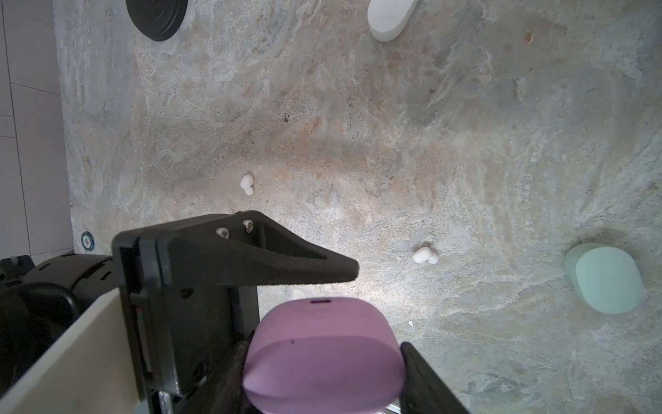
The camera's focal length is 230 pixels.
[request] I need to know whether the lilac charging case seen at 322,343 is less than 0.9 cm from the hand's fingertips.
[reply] No.
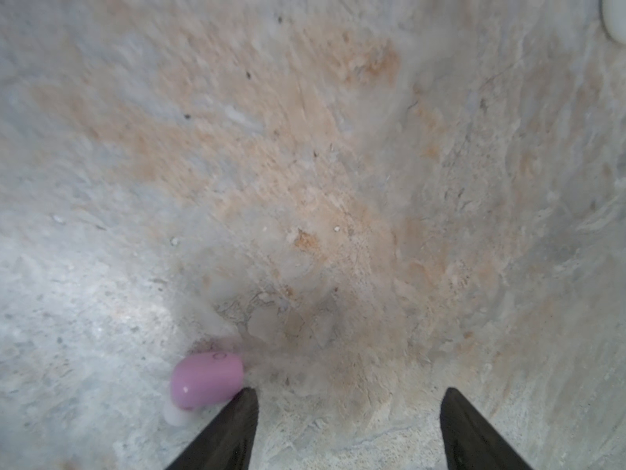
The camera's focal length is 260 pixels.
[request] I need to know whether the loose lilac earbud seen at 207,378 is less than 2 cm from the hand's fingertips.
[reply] No.
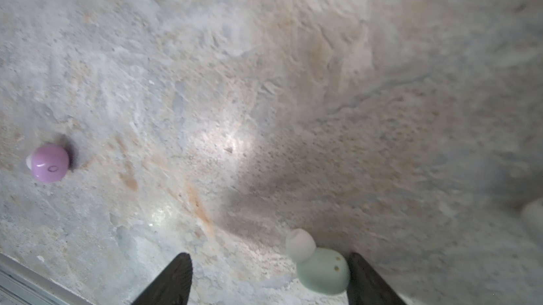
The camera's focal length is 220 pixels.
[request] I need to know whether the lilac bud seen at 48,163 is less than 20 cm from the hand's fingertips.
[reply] Yes.
